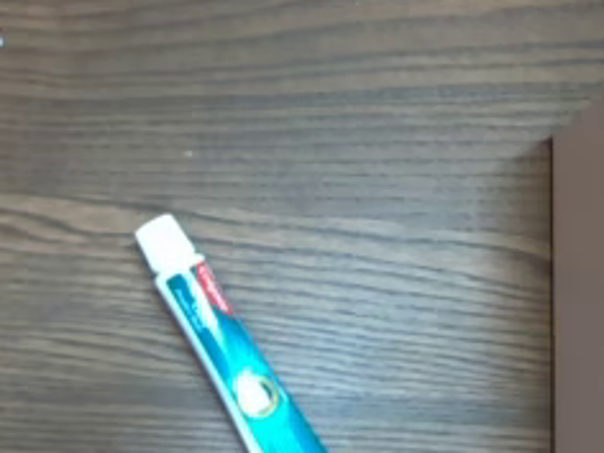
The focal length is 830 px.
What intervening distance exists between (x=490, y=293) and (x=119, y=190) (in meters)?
0.158

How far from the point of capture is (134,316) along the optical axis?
325 mm

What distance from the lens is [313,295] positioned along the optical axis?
1.104ft

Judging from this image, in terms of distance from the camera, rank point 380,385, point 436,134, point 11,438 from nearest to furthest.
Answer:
point 11,438
point 380,385
point 436,134

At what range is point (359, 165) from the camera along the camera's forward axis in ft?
1.162

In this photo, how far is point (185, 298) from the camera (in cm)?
30.6

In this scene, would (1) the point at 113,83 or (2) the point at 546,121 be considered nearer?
(1) the point at 113,83

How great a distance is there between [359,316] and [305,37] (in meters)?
0.122

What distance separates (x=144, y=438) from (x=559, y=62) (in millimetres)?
245

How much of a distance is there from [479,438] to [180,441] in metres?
0.120

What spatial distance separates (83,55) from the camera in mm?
349

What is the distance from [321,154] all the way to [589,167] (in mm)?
109

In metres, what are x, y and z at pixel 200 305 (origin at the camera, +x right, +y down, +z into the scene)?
(-0.036, 0.029, 0.306)

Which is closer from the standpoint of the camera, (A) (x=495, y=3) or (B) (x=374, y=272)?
(B) (x=374, y=272)

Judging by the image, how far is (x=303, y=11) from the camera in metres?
0.369

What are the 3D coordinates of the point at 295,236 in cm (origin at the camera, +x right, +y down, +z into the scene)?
(-0.2, 0.5, 34.2)

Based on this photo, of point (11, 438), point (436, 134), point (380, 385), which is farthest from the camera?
point (436, 134)

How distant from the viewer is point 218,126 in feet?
1.147

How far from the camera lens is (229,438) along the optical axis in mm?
317

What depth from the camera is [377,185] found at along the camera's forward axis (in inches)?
13.89

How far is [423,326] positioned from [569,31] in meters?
0.157

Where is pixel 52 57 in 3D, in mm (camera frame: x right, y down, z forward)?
(-99, -67, 347)

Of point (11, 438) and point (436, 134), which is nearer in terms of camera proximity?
point (11, 438)
